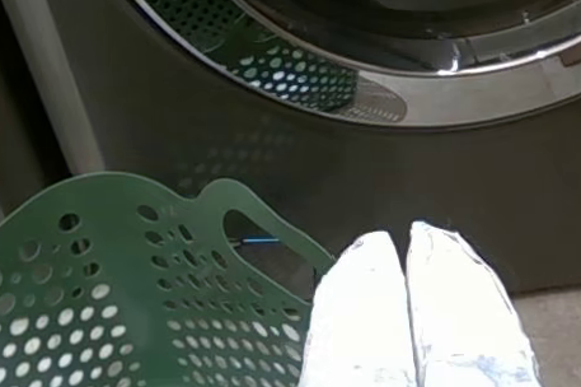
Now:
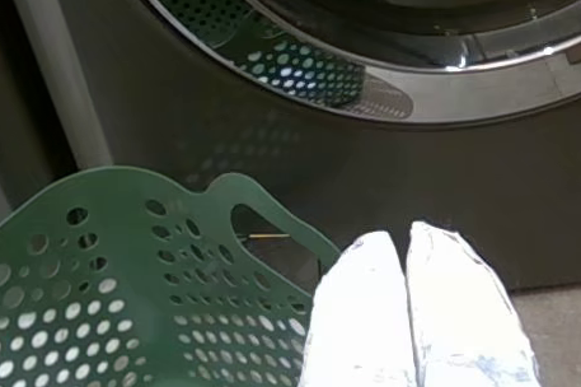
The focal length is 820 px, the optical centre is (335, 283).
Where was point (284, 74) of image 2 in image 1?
[276, 78]
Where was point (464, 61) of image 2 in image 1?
[456, 65]
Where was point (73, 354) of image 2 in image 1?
[66, 360]
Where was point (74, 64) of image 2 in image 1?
[65, 69]
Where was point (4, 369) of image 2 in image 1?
out of view
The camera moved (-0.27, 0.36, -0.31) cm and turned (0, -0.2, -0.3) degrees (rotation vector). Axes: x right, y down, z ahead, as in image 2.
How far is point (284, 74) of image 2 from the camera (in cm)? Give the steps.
In image 1: (276, 78)
Lens distortion: small
Corrected for the turn = (276, 78) rotated by (0, 0.2, 0.3) degrees = (280, 78)
Parallax in x = 280 - 284 = -4 px, too small to triangulate
Estimated depth ≈ 63.2 cm
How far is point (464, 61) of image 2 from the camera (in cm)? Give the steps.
In image 1: (456, 65)
Lens distortion: small
Corrected for the turn = (456, 65) rotated by (0, 0.2, 0.3) degrees = (460, 66)
Parallax in y = 66 - 61 = 5 px, too small to triangulate
Estimated depth ≈ 62.7 cm
